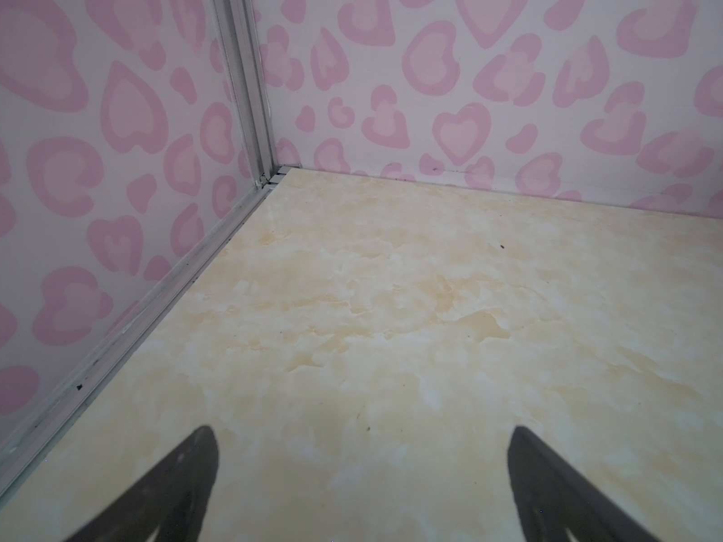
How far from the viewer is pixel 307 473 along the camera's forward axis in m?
0.18

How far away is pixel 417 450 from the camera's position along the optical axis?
0.19 m

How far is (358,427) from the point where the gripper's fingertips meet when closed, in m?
0.11

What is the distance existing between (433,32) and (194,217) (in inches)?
14.04

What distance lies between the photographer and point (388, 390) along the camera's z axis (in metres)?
0.21

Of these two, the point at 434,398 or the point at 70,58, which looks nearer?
the point at 434,398

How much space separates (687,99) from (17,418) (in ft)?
2.29

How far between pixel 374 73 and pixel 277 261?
264mm

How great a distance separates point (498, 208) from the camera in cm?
37.7

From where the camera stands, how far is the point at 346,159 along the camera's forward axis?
1.544 ft

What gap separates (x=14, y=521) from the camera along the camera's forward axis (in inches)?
6.31

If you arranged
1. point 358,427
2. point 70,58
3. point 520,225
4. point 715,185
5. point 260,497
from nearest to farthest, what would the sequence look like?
point 260,497, point 358,427, point 70,58, point 520,225, point 715,185

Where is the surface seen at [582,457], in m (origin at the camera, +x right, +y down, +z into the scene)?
(0.134, 0.106, 0.185)

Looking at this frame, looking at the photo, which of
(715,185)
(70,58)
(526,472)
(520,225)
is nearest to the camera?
(526,472)

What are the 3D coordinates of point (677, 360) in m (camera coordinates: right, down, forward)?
(0.239, 0.063, 0.232)

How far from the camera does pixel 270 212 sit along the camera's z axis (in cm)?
37.0

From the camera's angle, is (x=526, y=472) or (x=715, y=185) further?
(x=715, y=185)

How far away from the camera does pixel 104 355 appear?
284mm

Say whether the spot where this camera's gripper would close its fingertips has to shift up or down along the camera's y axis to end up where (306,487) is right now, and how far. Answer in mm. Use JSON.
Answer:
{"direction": "down", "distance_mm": 65}

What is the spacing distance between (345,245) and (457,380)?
0.17 meters

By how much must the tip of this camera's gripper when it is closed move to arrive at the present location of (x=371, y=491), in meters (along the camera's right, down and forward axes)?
(0.007, 0.066, 0.078)

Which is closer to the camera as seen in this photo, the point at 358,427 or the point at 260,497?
the point at 260,497

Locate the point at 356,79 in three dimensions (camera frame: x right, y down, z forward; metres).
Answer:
(-0.007, -0.236, 0.400)

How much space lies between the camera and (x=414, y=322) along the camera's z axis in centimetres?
25.5

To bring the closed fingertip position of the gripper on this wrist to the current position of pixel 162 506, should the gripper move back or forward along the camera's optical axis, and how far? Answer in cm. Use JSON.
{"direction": "back", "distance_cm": 2.5}

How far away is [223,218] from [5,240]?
0.24 m

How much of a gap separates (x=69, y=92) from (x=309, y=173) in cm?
25.6
